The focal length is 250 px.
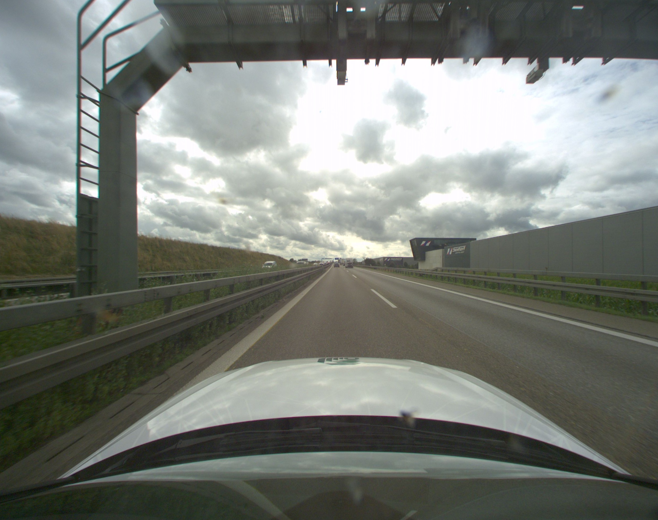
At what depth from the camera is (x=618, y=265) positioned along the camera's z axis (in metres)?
51.7

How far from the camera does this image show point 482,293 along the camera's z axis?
12.1 meters

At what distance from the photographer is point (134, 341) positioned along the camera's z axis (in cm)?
320

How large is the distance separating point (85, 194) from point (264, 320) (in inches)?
172

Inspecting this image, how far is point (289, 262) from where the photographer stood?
2297cm

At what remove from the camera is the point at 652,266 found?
45.9m

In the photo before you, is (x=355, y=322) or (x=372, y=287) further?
(x=372, y=287)

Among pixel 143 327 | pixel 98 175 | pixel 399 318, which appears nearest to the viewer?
pixel 143 327

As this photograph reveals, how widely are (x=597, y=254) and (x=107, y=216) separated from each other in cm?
8318

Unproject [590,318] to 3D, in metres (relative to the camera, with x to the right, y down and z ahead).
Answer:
(7.03, 1.54, 6.61)

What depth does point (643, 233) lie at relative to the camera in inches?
1865

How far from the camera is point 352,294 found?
12.3 meters

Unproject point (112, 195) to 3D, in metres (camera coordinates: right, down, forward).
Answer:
(-3.57, -1.05, 4.30)

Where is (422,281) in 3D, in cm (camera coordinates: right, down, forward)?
(764, 171, 2047)

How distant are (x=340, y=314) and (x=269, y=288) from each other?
3.40 m

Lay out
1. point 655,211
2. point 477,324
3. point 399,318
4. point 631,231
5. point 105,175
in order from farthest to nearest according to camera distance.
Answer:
1. point 631,231
2. point 655,211
3. point 399,318
4. point 477,324
5. point 105,175

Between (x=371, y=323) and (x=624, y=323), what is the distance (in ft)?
20.2

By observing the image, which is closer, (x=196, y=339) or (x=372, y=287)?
(x=196, y=339)

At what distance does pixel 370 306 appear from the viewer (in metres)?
8.64

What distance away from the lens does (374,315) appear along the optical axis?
23.8ft

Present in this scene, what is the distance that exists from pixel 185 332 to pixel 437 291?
11842 millimetres

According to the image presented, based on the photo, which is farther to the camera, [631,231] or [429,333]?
[631,231]

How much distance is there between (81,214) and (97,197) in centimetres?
42
